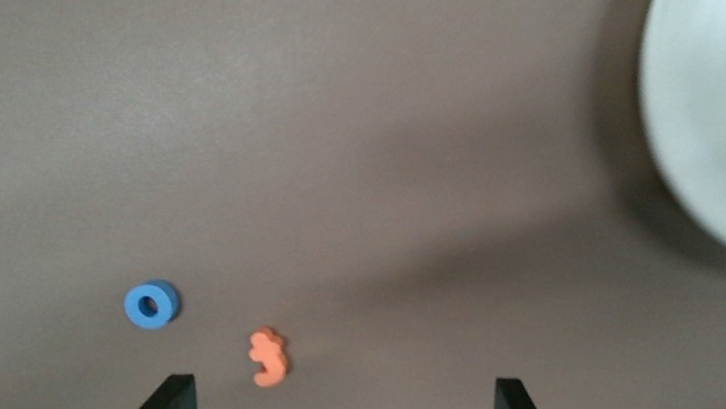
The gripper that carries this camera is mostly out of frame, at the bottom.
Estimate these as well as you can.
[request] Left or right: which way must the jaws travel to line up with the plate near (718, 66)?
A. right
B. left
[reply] A
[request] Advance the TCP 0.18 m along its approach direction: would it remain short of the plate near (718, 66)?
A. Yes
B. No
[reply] B
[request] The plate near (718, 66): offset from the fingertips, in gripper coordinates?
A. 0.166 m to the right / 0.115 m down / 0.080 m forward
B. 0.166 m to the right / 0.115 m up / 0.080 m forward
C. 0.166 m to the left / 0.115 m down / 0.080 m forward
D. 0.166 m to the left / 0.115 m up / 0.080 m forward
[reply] B
